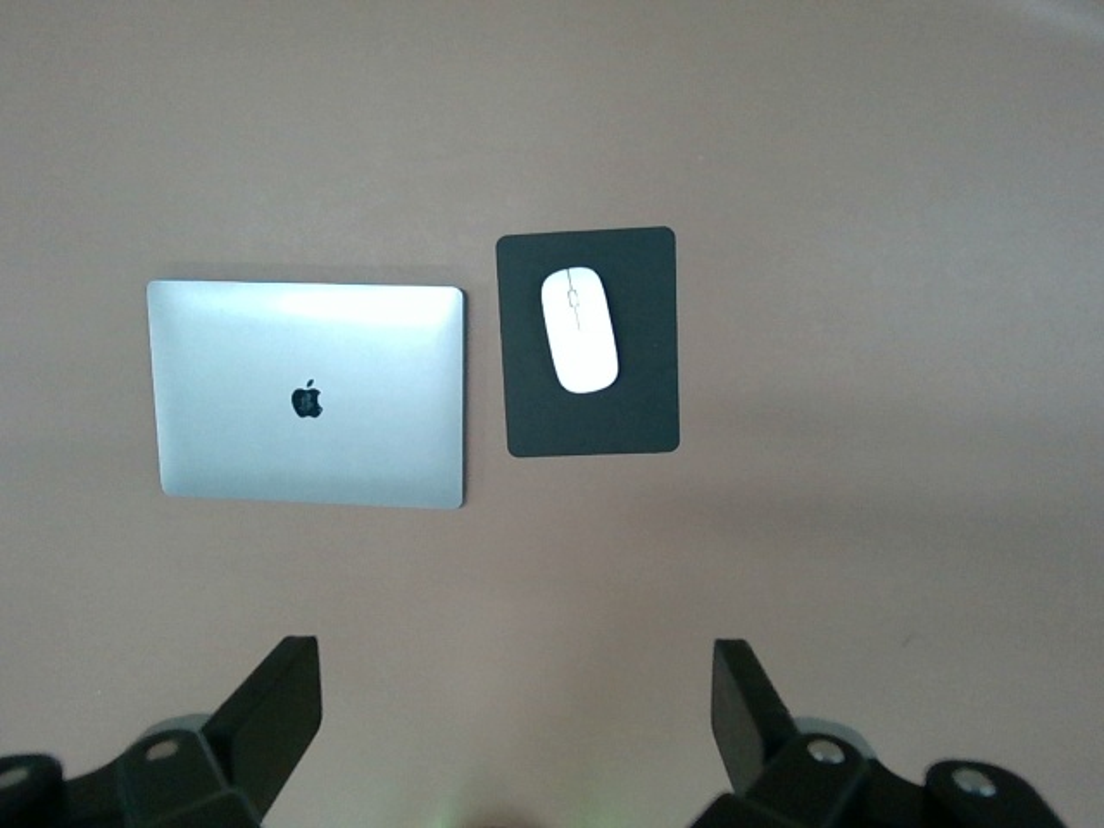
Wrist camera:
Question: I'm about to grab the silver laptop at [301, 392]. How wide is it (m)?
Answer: 0.210

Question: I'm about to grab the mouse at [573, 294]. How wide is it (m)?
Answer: 0.059

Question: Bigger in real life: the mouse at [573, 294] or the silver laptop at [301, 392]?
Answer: silver laptop

